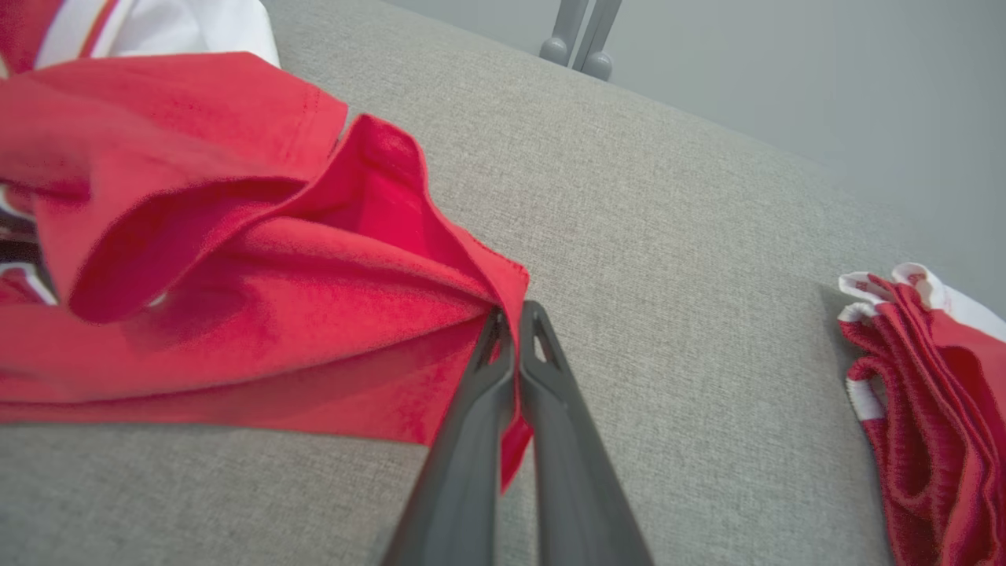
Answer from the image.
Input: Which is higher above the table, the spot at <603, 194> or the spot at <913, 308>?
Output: The spot at <913, 308>.
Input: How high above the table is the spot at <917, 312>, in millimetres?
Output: 39 millimeters.
